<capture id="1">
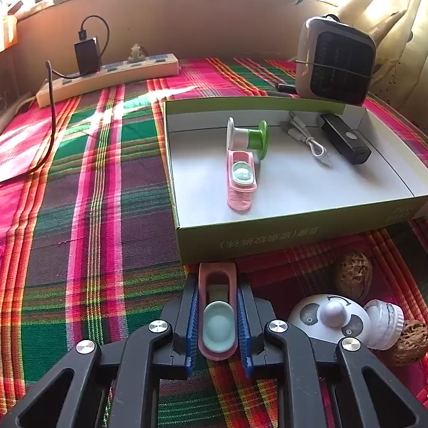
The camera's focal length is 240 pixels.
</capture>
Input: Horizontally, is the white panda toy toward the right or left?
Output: right
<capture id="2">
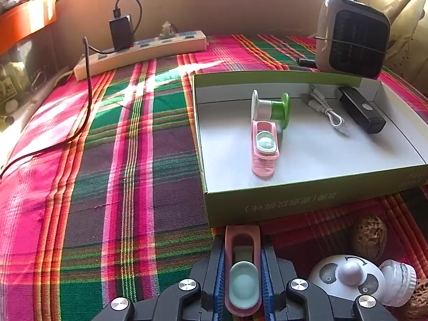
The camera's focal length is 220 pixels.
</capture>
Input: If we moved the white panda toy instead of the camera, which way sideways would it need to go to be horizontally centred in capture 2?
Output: left
